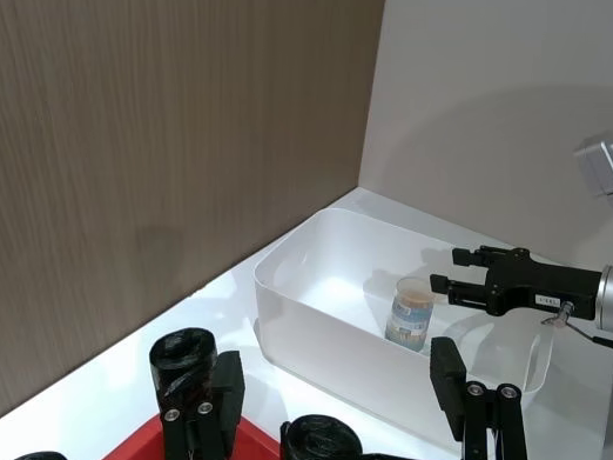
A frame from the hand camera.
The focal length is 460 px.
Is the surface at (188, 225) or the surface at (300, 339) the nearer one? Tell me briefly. That would be the surface at (300, 339).
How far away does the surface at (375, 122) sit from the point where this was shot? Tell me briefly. About 854 mm from the camera.
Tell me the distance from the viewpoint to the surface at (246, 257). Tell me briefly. Approximately 712 mm.
